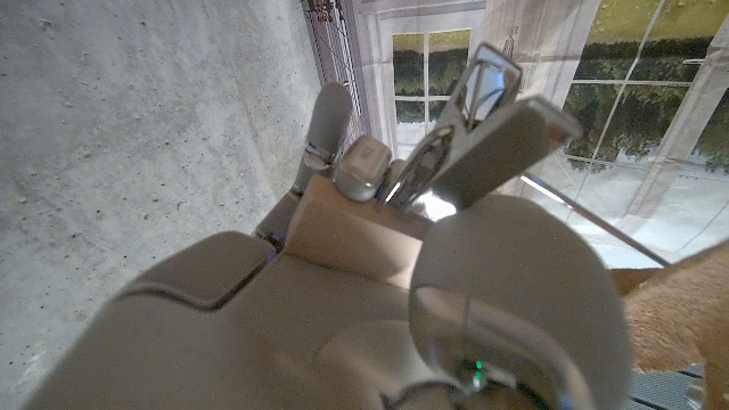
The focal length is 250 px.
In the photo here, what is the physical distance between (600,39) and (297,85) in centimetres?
67.4

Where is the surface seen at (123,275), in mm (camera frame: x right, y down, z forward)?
(-411, 95, 424)

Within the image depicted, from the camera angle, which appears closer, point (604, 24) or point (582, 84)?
point (604, 24)

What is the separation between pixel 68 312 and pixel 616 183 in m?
0.943

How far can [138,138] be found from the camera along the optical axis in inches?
15.98

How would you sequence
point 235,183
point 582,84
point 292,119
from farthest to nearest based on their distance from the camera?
point 292,119, point 235,183, point 582,84

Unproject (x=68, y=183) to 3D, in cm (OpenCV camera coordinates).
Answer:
(-40.7, -3.7, 34.4)

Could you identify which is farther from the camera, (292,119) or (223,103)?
(292,119)

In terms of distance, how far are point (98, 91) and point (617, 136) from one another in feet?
2.775

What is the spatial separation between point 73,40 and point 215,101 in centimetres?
20.2

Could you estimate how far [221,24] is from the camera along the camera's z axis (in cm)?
49.6

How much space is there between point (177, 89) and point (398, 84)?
45.3 cm

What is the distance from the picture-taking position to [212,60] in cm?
49.2

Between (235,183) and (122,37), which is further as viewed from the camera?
(235,183)

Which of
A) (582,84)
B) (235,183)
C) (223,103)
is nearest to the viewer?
(582,84)

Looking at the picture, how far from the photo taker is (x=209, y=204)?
0.546 m

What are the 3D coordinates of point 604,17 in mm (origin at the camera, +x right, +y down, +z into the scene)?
(376, -289, 405)

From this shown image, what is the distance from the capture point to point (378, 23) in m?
0.551

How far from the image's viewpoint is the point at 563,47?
44.3 centimetres

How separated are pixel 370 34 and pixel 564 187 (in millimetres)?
525

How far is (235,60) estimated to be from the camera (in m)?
0.537

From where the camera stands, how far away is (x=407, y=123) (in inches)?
26.64

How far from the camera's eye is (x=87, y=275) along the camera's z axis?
1.246 feet
